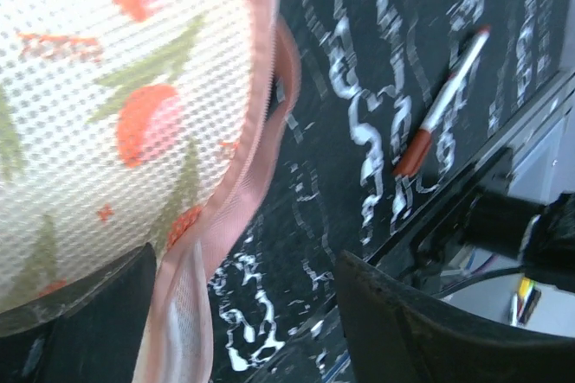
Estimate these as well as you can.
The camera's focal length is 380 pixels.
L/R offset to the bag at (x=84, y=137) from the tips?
left by 4.9 centimeters

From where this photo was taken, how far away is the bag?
about 11.7 centimeters

